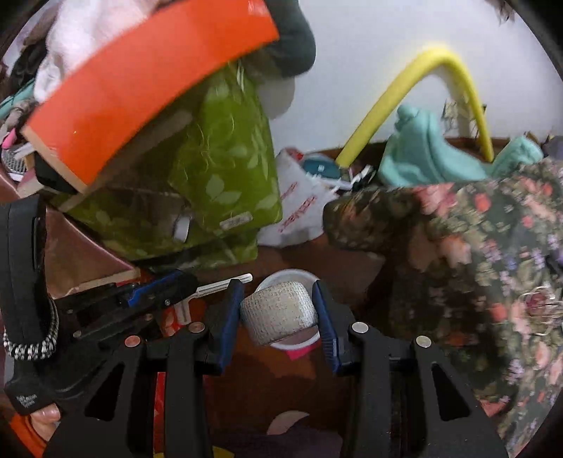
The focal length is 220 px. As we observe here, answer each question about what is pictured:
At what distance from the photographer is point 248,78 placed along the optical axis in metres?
0.482

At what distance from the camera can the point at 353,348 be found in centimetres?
6.8

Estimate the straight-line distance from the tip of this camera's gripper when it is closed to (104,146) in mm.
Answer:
181

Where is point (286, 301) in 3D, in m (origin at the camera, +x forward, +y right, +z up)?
(0.098, 0.006, -0.032)

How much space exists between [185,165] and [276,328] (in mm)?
258

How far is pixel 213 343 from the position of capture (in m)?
0.069

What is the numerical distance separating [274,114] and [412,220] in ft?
2.089

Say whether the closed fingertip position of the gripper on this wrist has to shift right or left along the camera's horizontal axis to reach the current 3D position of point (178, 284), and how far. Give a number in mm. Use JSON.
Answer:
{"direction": "left", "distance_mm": 77}

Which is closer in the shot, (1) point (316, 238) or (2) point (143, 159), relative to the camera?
(2) point (143, 159)

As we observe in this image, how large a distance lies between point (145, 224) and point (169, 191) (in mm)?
116

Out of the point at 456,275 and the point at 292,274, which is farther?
the point at 292,274

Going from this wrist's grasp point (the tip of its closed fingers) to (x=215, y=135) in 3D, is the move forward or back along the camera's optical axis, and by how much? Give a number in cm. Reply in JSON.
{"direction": "forward", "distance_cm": 11.8}

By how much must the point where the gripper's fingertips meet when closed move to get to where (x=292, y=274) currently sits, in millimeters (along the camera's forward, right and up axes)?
(385, 42, -62)

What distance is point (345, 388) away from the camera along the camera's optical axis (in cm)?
49.5

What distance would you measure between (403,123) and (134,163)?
70.7cm

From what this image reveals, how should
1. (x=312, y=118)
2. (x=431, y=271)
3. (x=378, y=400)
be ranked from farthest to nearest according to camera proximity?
(x=312, y=118) → (x=431, y=271) → (x=378, y=400)

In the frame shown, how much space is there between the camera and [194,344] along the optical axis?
66 mm

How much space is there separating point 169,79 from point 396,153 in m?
0.731

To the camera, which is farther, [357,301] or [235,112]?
[357,301]

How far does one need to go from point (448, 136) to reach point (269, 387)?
4.261 feet

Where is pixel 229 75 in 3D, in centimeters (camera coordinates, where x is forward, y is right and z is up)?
(24.2, -6.3, 22.0)

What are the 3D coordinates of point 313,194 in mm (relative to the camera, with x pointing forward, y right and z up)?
(608, 111, 110)

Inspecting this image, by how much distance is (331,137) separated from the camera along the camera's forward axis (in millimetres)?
784

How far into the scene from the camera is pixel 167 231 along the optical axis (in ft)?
1.343

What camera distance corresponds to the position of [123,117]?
5.16 inches

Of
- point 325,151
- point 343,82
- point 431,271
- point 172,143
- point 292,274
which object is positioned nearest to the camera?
point 431,271

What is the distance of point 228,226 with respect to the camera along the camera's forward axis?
1.309 ft
